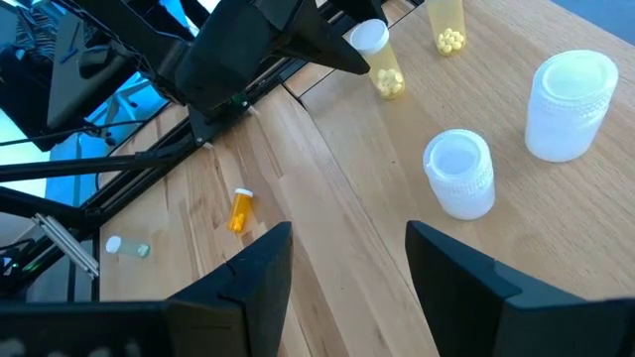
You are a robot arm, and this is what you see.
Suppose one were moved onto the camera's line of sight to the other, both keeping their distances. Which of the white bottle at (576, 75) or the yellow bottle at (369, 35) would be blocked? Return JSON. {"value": "the yellow bottle"}
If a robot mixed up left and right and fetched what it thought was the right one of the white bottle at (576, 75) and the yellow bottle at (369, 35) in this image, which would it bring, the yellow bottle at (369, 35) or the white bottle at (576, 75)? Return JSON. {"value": "the yellow bottle"}
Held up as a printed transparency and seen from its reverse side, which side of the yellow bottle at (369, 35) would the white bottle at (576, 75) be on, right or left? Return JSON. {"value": "left"}
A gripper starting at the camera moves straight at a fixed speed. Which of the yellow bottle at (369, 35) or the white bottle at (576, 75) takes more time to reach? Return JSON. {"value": "the yellow bottle"}
